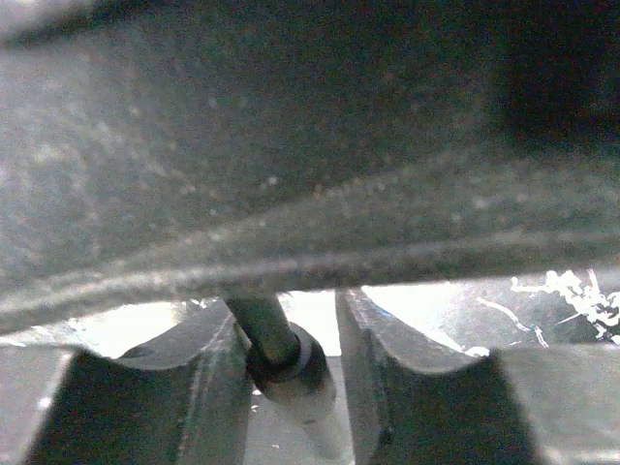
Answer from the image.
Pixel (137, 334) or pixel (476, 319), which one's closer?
pixel (137, 334)
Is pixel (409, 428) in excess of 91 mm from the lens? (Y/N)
N
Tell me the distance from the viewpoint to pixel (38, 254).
approx. 41 mm
